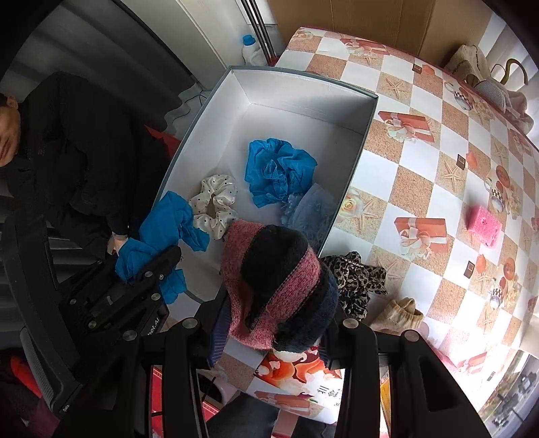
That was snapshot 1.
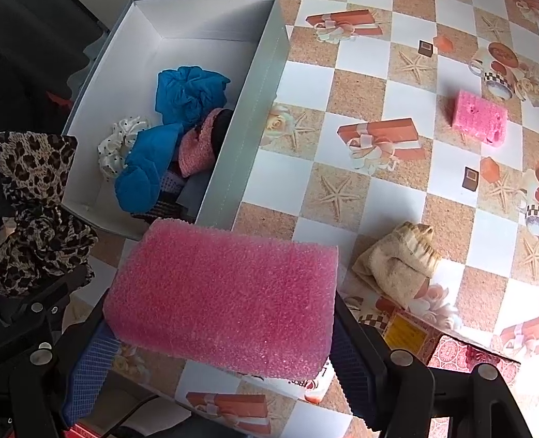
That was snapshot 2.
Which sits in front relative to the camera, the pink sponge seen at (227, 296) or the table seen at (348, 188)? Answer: the pink sponge
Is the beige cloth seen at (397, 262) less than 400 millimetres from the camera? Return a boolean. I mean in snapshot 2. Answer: true
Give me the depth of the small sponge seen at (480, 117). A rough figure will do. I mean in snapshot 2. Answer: around 300 millimetres
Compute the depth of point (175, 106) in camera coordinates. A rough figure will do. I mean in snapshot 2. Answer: around 359 millimetres
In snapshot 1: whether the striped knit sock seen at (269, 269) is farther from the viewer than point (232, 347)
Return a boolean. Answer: false
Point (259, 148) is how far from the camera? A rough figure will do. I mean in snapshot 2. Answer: around 364 millimetres
